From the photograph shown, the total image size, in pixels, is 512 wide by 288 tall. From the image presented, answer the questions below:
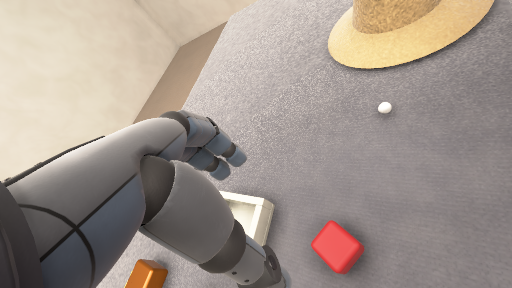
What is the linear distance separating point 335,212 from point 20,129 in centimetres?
395.9

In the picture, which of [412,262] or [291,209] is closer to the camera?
[412,262]

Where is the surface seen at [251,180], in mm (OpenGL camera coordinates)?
(-11, -89, -501)

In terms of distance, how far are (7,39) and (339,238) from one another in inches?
167.60

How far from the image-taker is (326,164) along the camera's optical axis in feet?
1.358

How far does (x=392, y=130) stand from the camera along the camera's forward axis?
0.375 metres

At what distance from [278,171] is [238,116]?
0.880 feet

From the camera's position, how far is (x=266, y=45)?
2.600 feet

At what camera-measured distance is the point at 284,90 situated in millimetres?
600

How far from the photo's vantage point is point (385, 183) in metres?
0.340

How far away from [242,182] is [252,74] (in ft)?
1.369

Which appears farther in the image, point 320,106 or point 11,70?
point 11,70

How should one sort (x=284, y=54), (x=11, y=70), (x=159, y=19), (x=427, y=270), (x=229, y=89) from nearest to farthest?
(x=427, y=270) < (x=284, y=54) < (x=229, y=89) < (x=11, y=70) < (x=159, y=19)

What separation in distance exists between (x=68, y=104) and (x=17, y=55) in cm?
74.8

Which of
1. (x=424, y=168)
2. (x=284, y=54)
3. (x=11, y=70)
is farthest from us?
(x=11, y=70)

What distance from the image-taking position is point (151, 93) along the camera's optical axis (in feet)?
13.131

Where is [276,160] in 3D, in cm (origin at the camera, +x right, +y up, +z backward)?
(4.9, -3.9, -48.9)

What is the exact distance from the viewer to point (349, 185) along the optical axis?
37.0cm

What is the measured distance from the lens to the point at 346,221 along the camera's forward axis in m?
0.344

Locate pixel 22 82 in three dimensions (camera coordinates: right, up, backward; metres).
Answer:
(-3.061, 0.806, -2.693)

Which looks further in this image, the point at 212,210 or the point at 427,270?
the point at 427,270

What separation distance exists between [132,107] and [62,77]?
3.240 ft

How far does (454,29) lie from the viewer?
388mm
